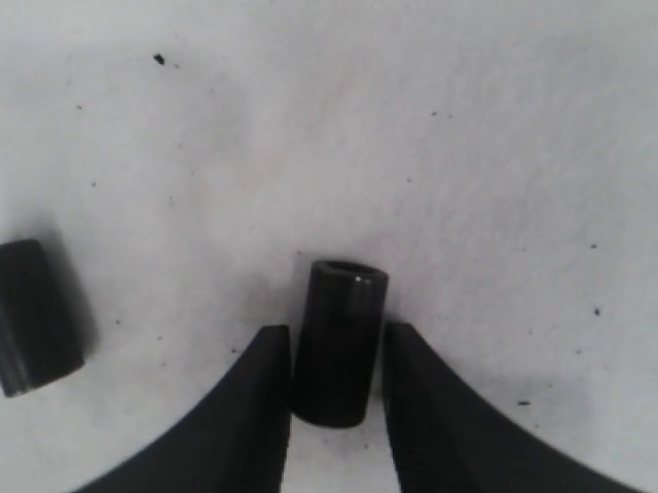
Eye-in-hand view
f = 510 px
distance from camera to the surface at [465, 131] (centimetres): 12.4
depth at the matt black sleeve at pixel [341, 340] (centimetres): 10.6
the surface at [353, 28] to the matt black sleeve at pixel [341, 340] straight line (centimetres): 7.4
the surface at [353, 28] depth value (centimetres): 12.4
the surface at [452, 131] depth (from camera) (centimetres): 12.4
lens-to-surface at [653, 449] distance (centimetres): 12.3
